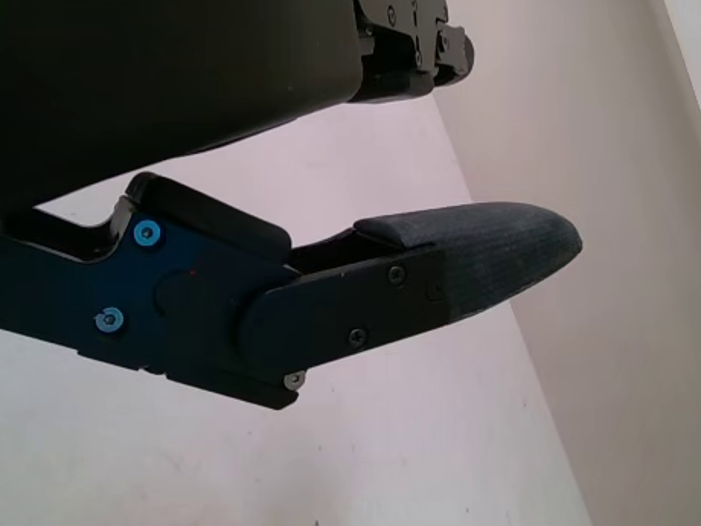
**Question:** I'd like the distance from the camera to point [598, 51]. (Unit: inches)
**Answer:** 20.4 in

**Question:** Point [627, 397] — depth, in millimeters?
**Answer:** 586 mm

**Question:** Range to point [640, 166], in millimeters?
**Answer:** 532 mm

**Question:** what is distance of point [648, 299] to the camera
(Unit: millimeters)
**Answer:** 554 mm

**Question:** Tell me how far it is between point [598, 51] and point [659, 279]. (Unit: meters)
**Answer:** 0.208 m

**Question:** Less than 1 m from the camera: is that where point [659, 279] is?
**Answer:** yep

